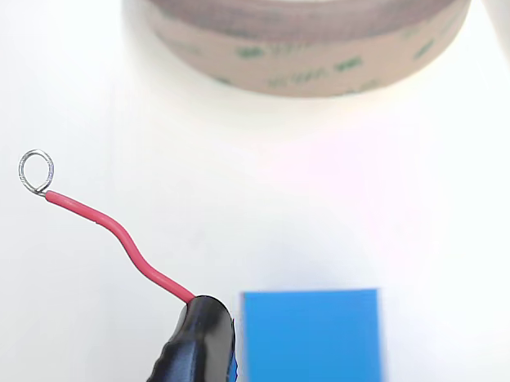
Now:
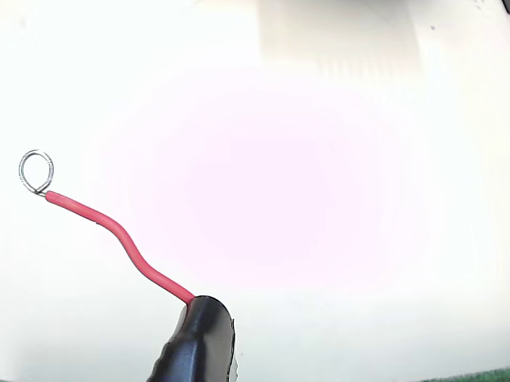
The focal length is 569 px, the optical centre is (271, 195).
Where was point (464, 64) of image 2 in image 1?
out of view
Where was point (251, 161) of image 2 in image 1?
out of view
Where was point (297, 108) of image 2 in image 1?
out of view
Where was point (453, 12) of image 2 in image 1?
out of view
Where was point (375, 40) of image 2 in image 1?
out of view
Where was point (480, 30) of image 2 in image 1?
out of view
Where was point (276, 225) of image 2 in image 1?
out of view
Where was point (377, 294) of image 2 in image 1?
out of view
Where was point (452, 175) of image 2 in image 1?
out of view
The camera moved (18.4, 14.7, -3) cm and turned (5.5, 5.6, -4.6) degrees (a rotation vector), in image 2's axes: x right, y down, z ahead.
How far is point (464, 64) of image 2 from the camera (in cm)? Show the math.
Match in image 1: out of view, so can't triangulate
Depth ≈ 30.4 cm
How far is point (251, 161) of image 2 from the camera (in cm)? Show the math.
Match in image 1: out of view, so can't triangulate
Depth ≈ 26.5 cm
